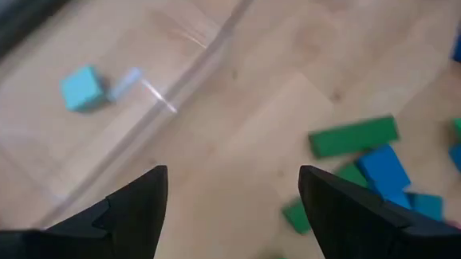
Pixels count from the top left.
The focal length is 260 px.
- How long is a straight line from the fingertips to the green bar at (352, 136) in meters? Reply in plain English.
- Right now, the green bar at (352, 136) is 0.168 m from the gripper tips.
- Do I correct left or right to get aligned with the blue block at (384, 167)? Reply in plain English.
- For alignment with the blue block at (384, 167), the direction of travel is right.
- Along the gripper's axis, how far is the blue block at (384, 167) ahead of the jaws in meters? Reply in plain English.
- The along-axis distance from the fingertips to the blue block at (384, 167) works out to 0.101 m.
